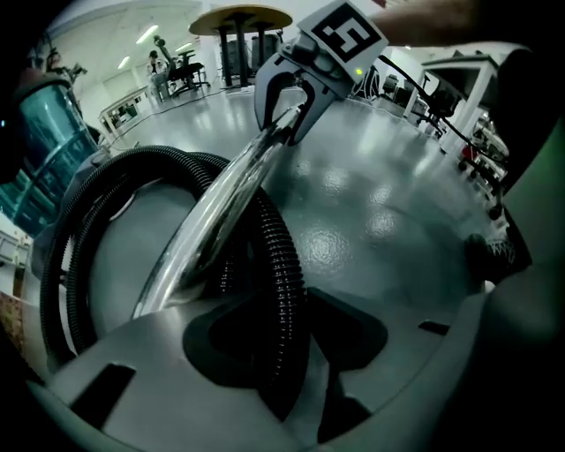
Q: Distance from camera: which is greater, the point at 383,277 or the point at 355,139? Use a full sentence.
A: Checking the point at 383,277 against the point at 355,139, the farther from the camera turns out to be the point at 355,139.
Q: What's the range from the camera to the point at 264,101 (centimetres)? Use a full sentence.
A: The camera is separated from the point at 264,101 by 14.4 cm.
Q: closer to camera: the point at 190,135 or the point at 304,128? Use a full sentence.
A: In the depth comparison of the point at 190,135 and the point at 304,128, the closer one is the point at 304,128.
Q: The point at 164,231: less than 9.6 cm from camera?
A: no
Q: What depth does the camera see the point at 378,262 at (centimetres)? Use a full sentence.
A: From where the picture was taken, the point at 378,262 is about 14.4 cm away.
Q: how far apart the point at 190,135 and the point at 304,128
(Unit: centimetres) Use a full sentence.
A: A straight line from the point at 190,135 to the point at 304,128 would be 35.9 cm long.
